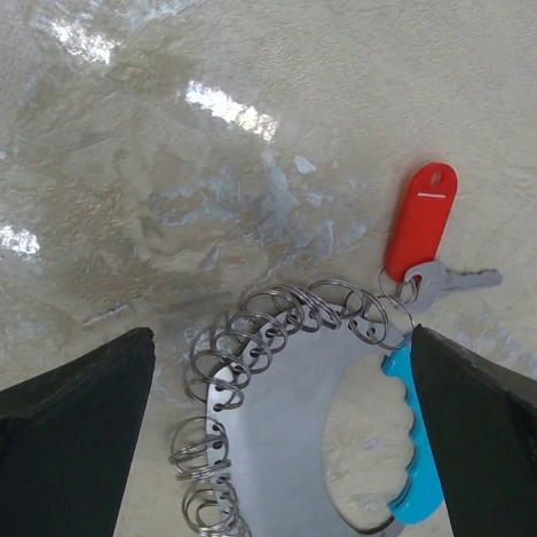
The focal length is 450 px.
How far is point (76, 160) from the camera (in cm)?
13.4
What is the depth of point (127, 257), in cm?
14.9
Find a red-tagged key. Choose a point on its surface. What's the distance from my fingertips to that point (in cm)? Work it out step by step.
Where the fingertips would meet: pixel (280, 336), depth ≈ 14.9 cm
Red-tagged key: pixel (425, 211), depth ≈ 17.0 cm
Ahead = object depth - fingertip depth = 17.0 - 14.9 = 2.1 cm
Right of the fingertips ≈ 5.4 cm
Down from the fingertips ≈ -4.5 cm
Distance = √(ahead² + right² + down²) = √(2.1² + 5.4² + (-4.5)²) = 7.3 cm
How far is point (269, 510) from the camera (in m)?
0.21
